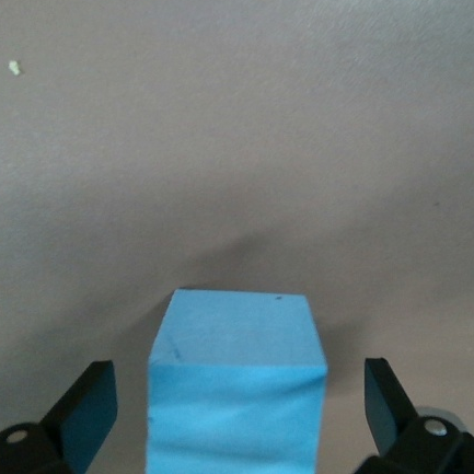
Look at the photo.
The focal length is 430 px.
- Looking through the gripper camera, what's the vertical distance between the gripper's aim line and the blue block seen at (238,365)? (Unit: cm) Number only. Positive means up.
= +1.4
